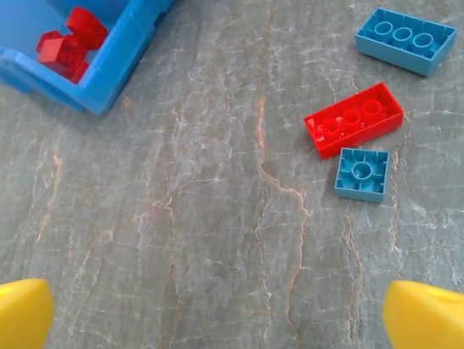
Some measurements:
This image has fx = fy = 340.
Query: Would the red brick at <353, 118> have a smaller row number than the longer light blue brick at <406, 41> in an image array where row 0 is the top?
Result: no
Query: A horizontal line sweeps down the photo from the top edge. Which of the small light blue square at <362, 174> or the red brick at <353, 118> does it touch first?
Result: the red brick
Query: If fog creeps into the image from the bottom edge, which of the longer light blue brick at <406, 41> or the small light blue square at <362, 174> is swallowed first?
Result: the small light blue square
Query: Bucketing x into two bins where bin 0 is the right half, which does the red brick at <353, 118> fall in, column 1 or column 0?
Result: column 0
